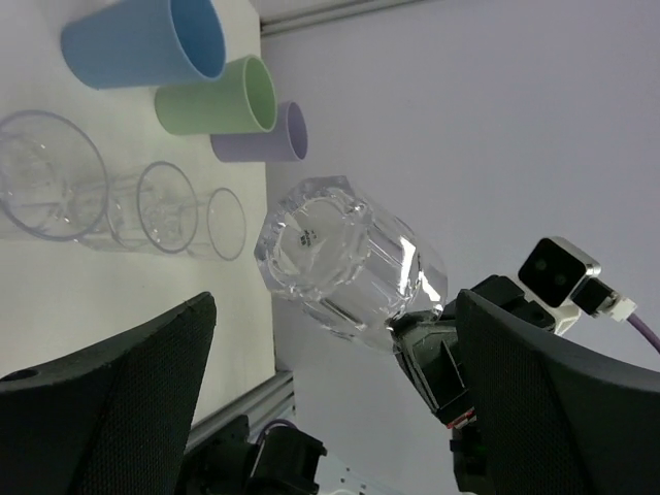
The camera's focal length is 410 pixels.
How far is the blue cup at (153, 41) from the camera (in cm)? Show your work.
Actual span ≈ 14.3 cm
Edges: (61, 47), (223, 38)
Span in the image = sqrt((223 - 61)^2 + (47 - 38)^2) = 162 px
Depth = focal length * actual span / span in the image = 410 * 14.3 / 162 = 36.2 cm
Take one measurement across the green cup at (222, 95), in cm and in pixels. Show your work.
Actual span ≈ 14.5 cm
Edges: (154, 99), (275, 93)
Span in the image = sqrt((275 - 154)^2 + (99 - 93)^2) = 121 px
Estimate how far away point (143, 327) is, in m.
0.108
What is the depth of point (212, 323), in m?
0.147
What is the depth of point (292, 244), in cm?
17.7
